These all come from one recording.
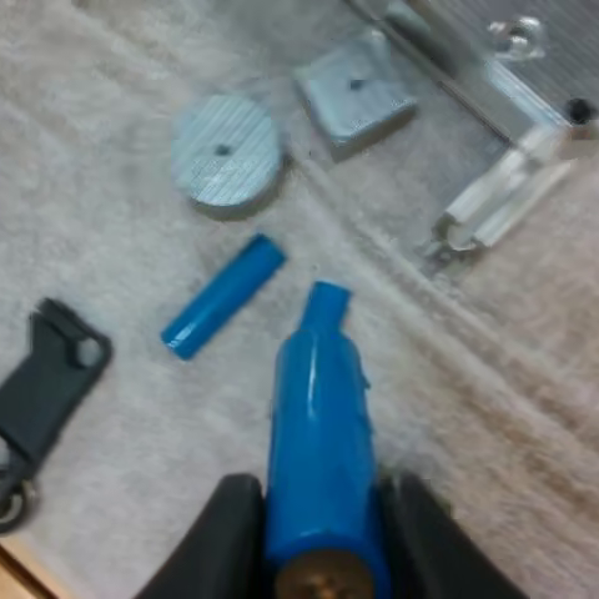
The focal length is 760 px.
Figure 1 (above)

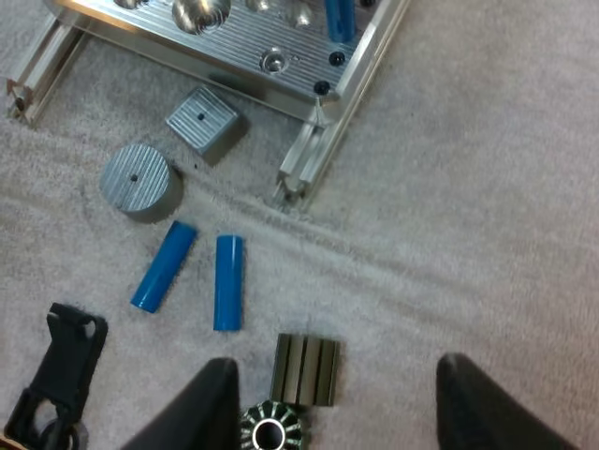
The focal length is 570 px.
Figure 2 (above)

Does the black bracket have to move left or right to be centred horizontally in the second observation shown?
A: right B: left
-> A
